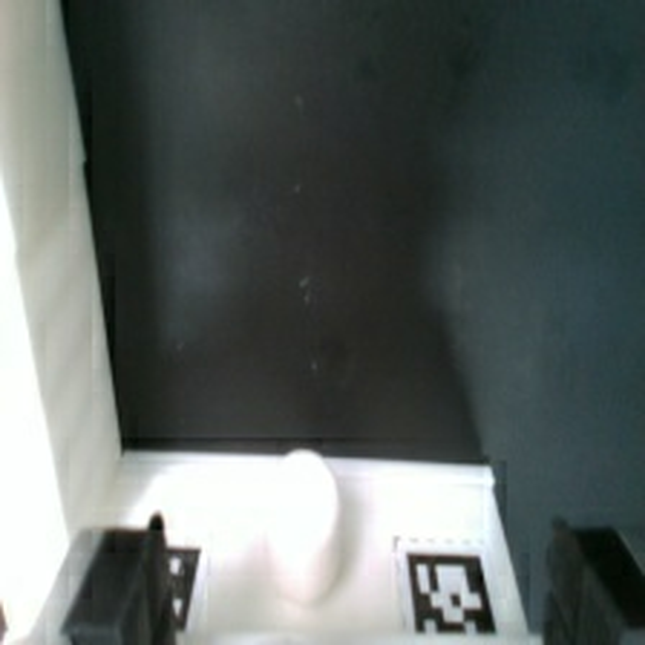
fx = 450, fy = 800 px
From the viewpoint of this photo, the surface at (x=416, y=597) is 12.1 centimetres away.
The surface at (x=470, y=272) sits 12.4 centimetres from the camera.
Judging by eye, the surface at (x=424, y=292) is 12.6 centimetres from the camera.
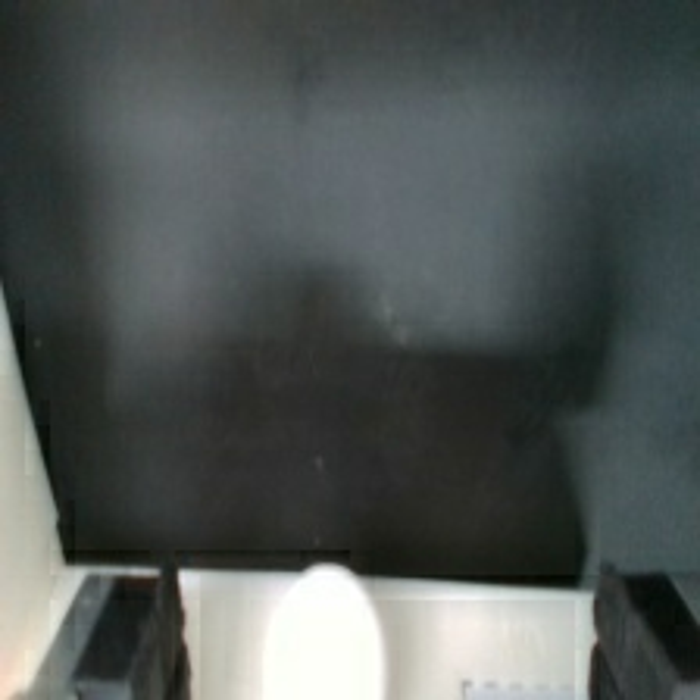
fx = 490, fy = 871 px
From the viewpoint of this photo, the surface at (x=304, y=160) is 7.8 centimetres away.
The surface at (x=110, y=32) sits 7.2 centimetres from the camera.
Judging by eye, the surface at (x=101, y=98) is 7.5 centimetres from the camera.
